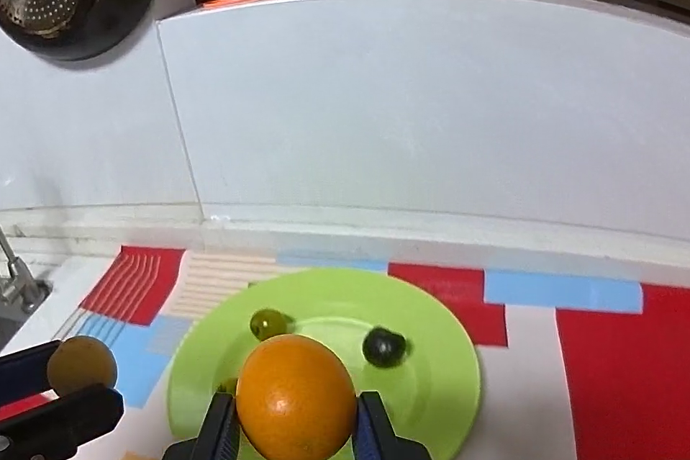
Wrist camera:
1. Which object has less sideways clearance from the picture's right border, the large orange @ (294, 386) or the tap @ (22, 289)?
the large orange
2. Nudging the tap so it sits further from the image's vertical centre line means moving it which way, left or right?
left
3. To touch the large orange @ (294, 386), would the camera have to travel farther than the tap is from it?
no
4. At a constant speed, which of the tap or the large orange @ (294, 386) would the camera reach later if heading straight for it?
the tap
